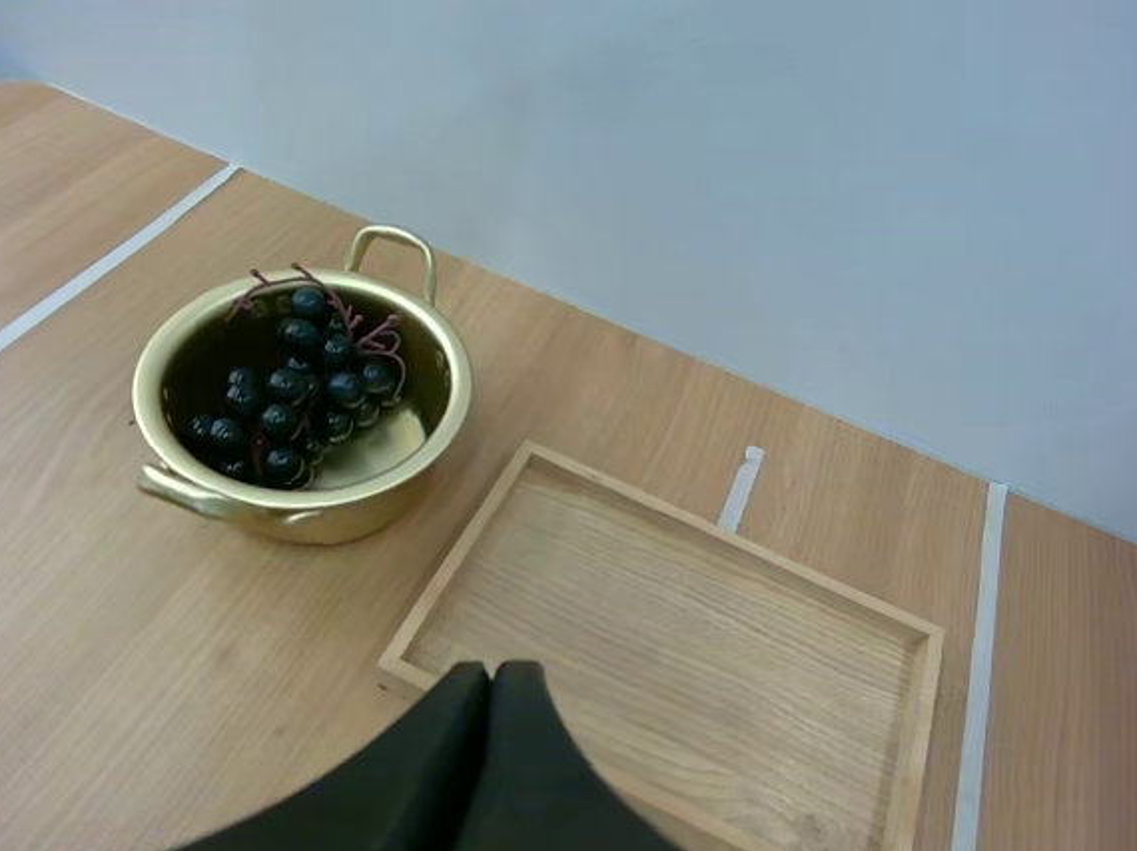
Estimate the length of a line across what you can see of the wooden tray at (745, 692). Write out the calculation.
Physical size ≈ 25.9 cm
Edges: (439, 570), (920, 789)
Size in pixels = √((920 − 439)² + (789 − 570)²) = 529 px
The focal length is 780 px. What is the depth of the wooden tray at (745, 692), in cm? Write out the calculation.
Distance from the camera = focal length × physical size ÷ size in pixels = 780 × 25.9 ÷ 529 = 38.2 cm
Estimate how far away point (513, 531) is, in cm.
43.5
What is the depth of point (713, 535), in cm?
43.7
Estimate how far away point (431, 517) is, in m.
0.44
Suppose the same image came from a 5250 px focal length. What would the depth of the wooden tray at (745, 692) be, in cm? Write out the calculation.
Distance from the camera = focal length × physical size ÷ size in pixels = 5250 × 25.9 ÷ 529 = 257.0 cm
